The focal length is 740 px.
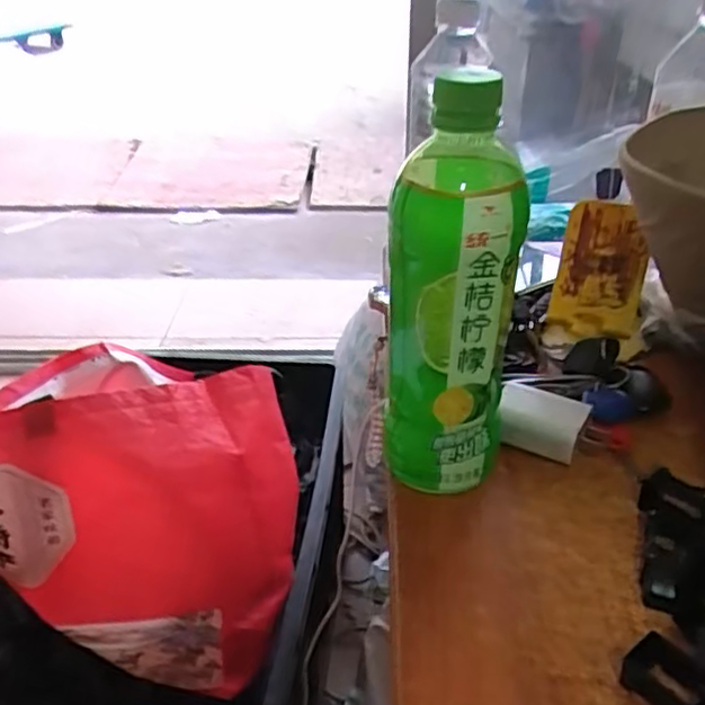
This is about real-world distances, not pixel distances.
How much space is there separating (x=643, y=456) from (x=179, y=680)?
1.472 ft

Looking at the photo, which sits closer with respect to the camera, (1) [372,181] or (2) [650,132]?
(2) [650,132]

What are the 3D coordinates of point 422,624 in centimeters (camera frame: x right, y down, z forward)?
(3.2, 12.4, 33.8)

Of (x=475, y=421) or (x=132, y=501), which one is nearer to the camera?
(x=475, y=421)

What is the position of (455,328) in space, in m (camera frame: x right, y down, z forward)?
(0.048, -0.011, 0.343)

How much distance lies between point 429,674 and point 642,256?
31.2 centimetres

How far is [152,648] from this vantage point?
2.118 feet

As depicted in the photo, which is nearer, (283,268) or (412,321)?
(412,321)

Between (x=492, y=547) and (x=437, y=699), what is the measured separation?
92 millimetres

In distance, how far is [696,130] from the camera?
472mm

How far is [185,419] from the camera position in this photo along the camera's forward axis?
665 mm

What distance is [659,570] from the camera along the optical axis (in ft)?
1.143

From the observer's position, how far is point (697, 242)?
1.373 ft

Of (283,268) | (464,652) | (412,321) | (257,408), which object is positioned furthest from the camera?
(283,268)

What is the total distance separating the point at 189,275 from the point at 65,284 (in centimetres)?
33.1

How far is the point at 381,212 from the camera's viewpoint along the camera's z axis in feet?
8.080

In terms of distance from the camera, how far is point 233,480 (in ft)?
2.219

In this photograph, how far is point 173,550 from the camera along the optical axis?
63.5 centimetres

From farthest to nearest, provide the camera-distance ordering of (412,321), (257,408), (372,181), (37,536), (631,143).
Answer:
(372,181) → (257,408) → (37,536) → (631,143) → (412,321)

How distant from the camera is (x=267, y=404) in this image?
750 mm

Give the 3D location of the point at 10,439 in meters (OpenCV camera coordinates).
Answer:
(-0.266, 0.068, 0.577)

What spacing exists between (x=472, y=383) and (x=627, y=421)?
0.450 feet

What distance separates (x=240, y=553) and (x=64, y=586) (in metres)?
0.149
